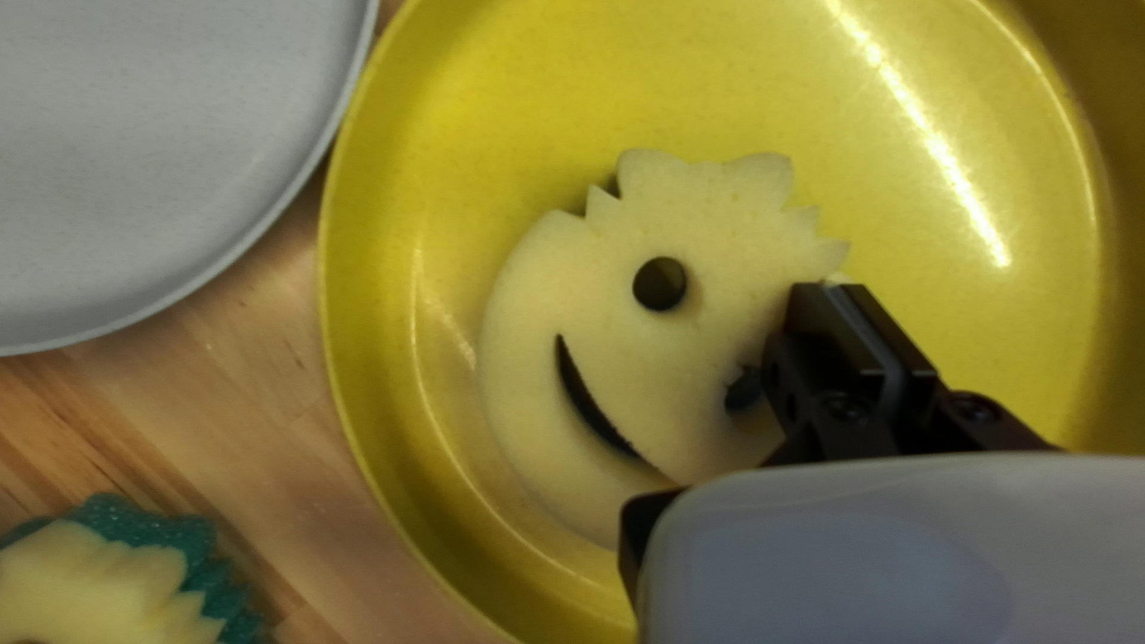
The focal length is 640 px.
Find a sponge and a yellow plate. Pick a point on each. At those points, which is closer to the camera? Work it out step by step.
Sponge: at (674, 370), depth ≈ 15.8 cm
Yellow plate: at (418, 143), depth ≈ 18.4 cm
Compare the depths: 15.8 < 18.4
Answer: sponge
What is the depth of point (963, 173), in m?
0.190
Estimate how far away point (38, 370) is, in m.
0.200
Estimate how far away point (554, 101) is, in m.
0.185
